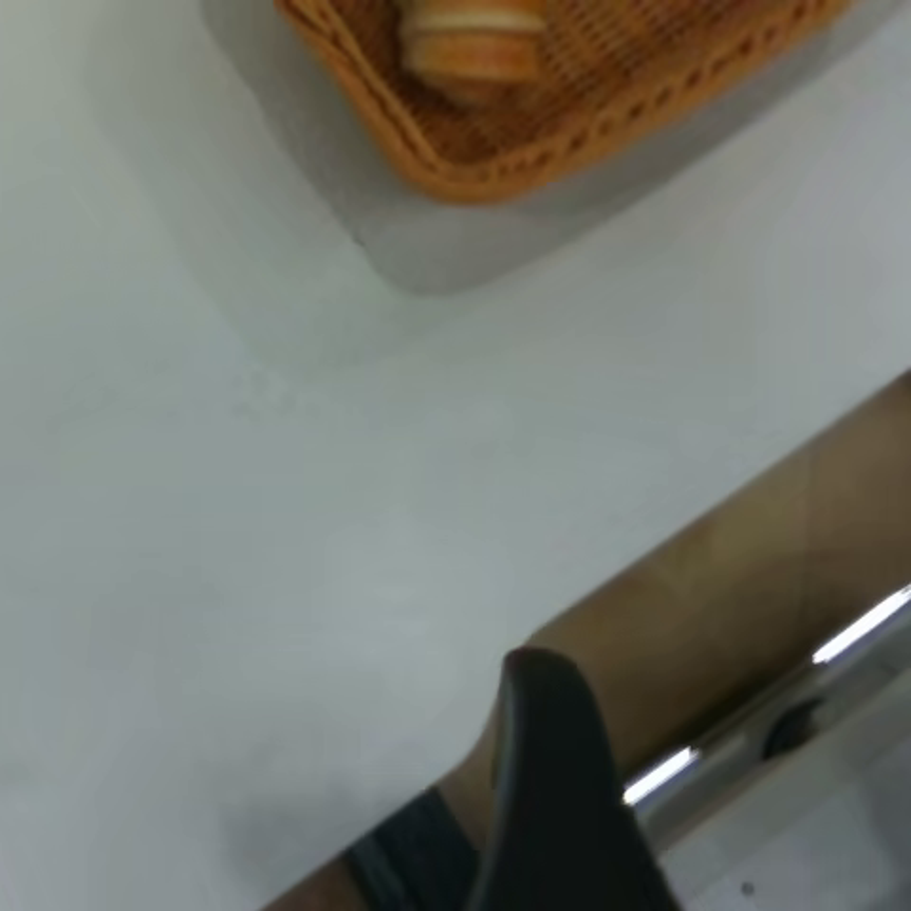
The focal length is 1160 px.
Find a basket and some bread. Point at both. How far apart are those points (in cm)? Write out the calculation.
Basket: pixel (589, 143), depth ≈ 41.0 cm
Bread: pixel (473, 42), depth ≈ 46.3 cm
Gap across the image ≈ 6.4 cm
Depth gap = 46.3 - 41.0 = 5.3 cm
Straight-line distance = √(gap across the image² + depth gap²) = √(6.4² + 5.3²) = 8.3 cm
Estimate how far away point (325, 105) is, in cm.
51.8
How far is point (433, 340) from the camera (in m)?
0.49
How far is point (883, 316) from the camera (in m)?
0.49
